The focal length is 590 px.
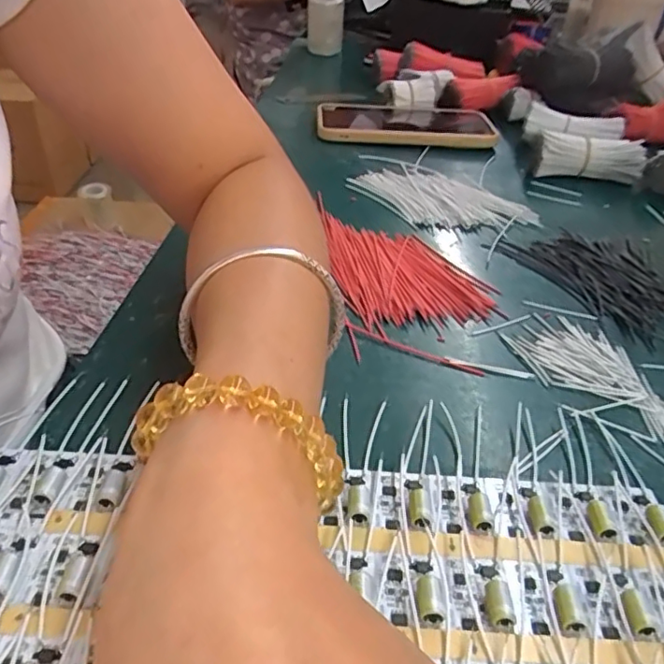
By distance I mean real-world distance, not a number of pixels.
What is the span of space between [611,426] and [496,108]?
0.469m

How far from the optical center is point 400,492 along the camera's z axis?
22.5 cm

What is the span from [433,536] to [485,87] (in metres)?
0.581

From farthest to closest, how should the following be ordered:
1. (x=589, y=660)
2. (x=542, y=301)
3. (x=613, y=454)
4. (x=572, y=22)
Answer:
1. (x=572, y=22)
2. (x=542, y=301)
3. (x=613, y=454)
4. (x=589, y=660)

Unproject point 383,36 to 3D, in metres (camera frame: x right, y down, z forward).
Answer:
(0.062, -0.351, 0.700)

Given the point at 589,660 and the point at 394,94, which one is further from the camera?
the point at 394,94

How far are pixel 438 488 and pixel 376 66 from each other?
0.591m

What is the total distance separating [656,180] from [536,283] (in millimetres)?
212

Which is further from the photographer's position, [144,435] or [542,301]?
[542,301]

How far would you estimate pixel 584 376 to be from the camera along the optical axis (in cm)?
29.1

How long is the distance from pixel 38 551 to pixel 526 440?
0.192 m

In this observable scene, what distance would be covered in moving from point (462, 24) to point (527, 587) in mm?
670

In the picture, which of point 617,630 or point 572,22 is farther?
point 572,22

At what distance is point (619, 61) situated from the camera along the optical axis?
0.591 meters

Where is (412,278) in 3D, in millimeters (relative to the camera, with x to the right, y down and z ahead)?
(48, -32, 351)

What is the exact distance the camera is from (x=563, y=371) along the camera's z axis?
11.56 inches

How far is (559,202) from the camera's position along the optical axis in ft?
1.527

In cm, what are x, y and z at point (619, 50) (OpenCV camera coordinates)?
(29.7, -29.1, 60.8)

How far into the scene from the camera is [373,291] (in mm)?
335

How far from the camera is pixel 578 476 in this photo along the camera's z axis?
0.240 metres

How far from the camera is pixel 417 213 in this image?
16.83 inches

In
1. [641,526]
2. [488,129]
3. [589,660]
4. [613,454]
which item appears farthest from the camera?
[488,129]

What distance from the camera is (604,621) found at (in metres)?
0.192
